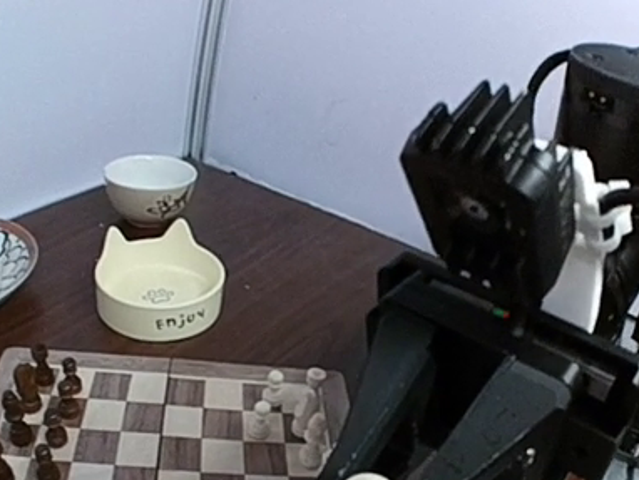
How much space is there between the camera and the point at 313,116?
86.6 cm

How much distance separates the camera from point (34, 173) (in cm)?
69.8

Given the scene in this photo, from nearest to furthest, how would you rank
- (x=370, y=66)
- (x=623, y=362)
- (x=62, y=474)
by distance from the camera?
(x=623, y=362) → (x=62, y=474) → (x=370, y=66)

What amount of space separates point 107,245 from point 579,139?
0.464 meters

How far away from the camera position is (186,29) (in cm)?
85.6

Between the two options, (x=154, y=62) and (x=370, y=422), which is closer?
(x=370, y=422)

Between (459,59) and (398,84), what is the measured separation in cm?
9.5

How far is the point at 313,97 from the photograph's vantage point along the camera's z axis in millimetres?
855

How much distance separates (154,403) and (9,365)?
12.8 cm

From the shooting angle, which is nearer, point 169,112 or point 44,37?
point 44,37

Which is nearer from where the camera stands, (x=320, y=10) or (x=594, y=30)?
(x=594, y=30)

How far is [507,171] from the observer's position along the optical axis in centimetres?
10.9

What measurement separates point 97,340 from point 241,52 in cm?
57.8

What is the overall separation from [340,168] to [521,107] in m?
0.757

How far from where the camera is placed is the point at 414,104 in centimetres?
77.8

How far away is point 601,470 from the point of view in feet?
0.526

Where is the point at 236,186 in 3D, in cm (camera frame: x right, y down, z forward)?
(-12.6, -8.2, 85.2)

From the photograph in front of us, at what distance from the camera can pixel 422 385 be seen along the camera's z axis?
16.8 cm

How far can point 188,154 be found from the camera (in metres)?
0.979

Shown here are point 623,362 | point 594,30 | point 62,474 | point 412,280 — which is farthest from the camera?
point 594,30

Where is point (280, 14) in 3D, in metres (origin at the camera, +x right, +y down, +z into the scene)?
(-0.067, -0.354, 0.841)

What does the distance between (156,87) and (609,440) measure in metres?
0.836

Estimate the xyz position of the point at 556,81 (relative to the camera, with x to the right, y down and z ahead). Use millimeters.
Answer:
(294, -210, 657)
